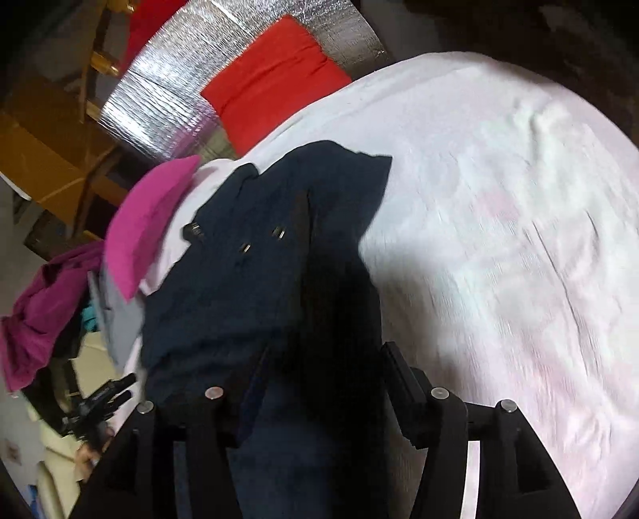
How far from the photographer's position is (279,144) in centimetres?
45.1

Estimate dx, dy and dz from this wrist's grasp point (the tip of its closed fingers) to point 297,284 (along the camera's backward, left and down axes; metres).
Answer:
(-0.044, 0.020, -0.034)

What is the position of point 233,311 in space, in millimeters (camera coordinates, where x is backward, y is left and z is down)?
(-204, 79, 27)

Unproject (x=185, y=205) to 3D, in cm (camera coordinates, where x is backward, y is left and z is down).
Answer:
(-52.9, 34.9, -19.1)

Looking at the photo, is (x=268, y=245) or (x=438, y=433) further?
(x=268, y=245)

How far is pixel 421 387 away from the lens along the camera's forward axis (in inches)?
3.17

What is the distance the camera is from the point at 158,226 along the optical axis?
507 millimetres

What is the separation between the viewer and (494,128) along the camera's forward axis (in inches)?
6.87

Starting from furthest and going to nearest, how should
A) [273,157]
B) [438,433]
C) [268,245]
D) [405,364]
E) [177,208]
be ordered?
[177,208], [273,157], [268,245], [405,364], [438,433]

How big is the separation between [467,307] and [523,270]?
0.05 m

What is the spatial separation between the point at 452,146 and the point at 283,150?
0.33m

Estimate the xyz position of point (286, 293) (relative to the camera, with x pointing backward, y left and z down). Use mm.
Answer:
(-176, 27, 9)

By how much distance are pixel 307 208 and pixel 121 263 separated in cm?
56.2

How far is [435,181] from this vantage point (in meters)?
0.20

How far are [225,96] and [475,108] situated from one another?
0.74 meters

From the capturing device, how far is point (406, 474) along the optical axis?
4.35 inches

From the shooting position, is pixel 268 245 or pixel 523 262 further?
pixel 268 245

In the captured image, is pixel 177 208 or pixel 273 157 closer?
pixel 273 157

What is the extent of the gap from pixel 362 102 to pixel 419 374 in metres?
0.44

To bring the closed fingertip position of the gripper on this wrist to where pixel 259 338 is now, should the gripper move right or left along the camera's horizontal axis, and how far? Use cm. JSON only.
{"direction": "left", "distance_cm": 5.1}

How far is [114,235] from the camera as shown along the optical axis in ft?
1.58

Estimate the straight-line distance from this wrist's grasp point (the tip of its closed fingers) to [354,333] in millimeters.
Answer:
30

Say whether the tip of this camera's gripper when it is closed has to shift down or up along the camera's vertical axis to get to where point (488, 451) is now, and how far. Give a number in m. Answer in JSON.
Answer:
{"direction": "down", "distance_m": 0.018}

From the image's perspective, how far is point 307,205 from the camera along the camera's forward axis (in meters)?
0.20

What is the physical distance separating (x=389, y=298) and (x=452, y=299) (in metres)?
0.05

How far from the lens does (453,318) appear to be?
0.14 meters

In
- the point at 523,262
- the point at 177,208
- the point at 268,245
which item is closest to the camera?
the point at 523,262
